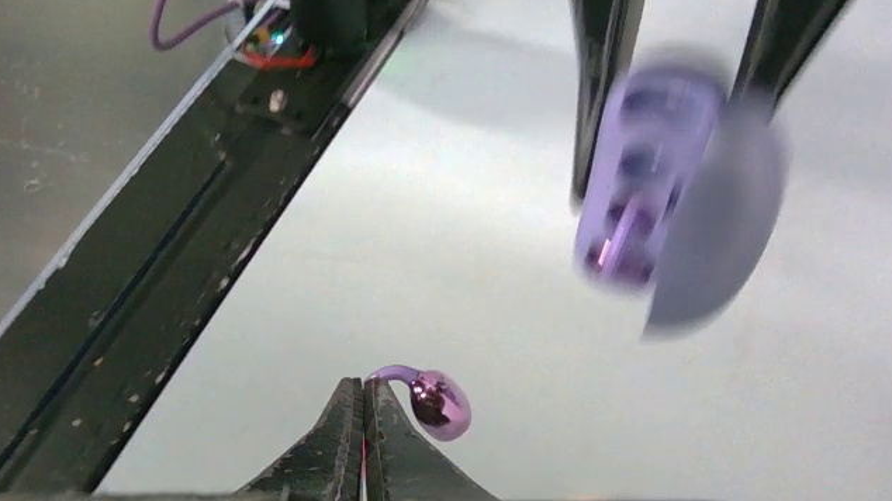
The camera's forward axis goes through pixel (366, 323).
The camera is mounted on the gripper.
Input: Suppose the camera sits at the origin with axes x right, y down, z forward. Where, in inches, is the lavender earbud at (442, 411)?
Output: [0.7, 0.8, 5.6]
